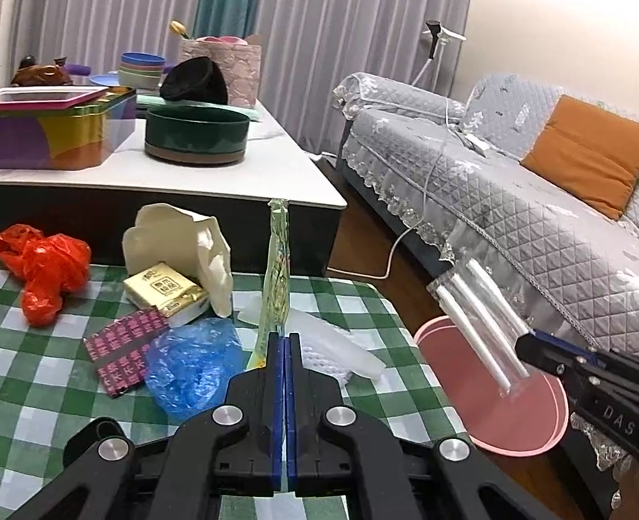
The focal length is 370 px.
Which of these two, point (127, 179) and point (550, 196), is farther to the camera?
point (550, 196)

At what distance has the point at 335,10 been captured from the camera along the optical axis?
182.8 cm

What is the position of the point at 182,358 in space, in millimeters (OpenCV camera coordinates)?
(-103, 75, 256)

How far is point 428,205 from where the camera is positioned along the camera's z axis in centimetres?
110.3

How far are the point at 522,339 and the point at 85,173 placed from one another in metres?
0.44

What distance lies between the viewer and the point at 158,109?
17.01 inches

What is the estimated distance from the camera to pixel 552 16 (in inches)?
50.41

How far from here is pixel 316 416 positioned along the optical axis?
0.274ft

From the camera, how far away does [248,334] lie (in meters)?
0.34

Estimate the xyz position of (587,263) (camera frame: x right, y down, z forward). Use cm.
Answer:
(52.8, 1.1, 57.3)

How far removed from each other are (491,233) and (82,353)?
86.9 centimetres

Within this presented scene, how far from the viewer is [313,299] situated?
412 mm

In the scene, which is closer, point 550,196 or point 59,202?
point 59,202

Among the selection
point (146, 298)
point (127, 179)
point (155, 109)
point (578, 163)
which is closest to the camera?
point (146, 298)

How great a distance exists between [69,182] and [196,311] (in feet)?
0.64

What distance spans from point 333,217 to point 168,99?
1.712 ft

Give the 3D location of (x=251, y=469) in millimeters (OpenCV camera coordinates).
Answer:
(-13, 44, 66)

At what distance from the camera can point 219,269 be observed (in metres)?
0.32

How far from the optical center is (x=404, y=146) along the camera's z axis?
124.6 centimetres

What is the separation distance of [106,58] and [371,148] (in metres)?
1.56

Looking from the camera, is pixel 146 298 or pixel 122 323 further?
pixel 146 298

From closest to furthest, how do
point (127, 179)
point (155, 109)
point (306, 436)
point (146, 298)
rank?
point (306, 436), point (146, 298), point (127, 179), point (155, 109)

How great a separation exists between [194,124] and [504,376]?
0.40m
